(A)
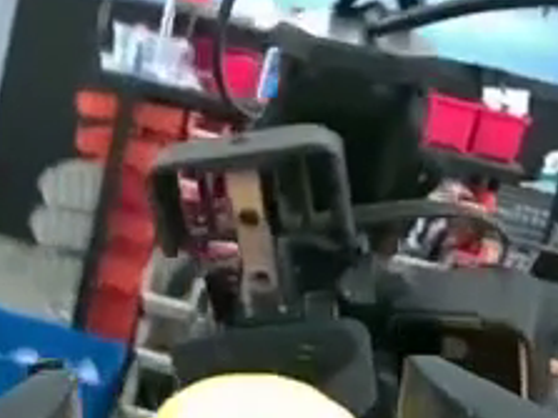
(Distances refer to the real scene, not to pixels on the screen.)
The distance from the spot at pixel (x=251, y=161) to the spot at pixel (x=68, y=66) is 13.9 ft.
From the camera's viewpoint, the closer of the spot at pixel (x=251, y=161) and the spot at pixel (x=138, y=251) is the spot at pixel (x=251, y=161).
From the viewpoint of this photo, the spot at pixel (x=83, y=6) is 13.9 ft away.
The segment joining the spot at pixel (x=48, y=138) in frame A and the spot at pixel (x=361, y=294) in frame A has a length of 13.9 ft.
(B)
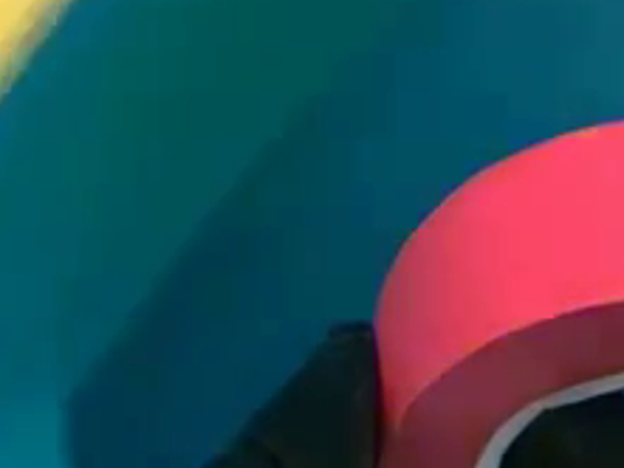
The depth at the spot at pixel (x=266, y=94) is 0.5 ft.
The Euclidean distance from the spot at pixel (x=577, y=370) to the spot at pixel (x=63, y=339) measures 0.3 ft.
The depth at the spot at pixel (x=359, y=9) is 0.5 ft.
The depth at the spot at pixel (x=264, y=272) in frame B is 0.5 ft.
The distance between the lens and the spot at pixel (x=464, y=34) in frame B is 0.5 ft.
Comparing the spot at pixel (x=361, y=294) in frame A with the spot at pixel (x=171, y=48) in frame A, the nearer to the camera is the spot at pixel (x=361, y=294) in frame A.
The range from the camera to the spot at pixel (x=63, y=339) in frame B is 0.5 ft.
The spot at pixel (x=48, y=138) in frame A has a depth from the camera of 14.1 ft.
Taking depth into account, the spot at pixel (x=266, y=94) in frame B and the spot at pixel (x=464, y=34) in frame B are 0.1 ft apart.
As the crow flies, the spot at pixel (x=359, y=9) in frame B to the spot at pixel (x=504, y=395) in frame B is 0.3 ft.
